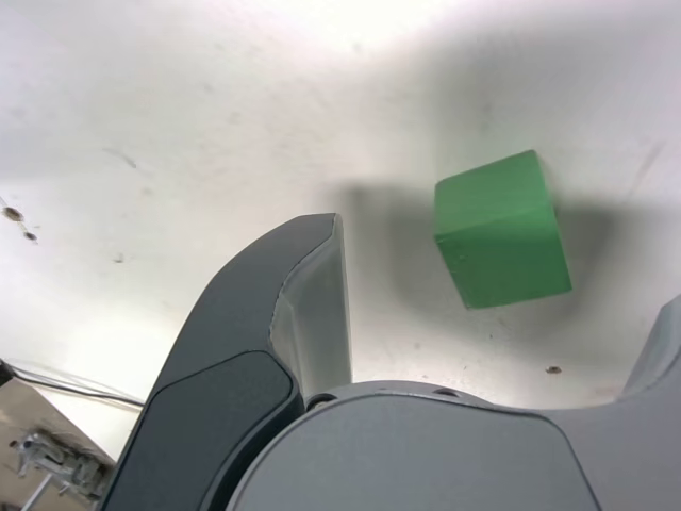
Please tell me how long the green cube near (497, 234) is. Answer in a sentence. I'd say 5.4 centimeters.
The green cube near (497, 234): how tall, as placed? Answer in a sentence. It's 4.0 centimeters tall.
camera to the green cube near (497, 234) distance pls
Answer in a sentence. That's 14.0 centimeters.
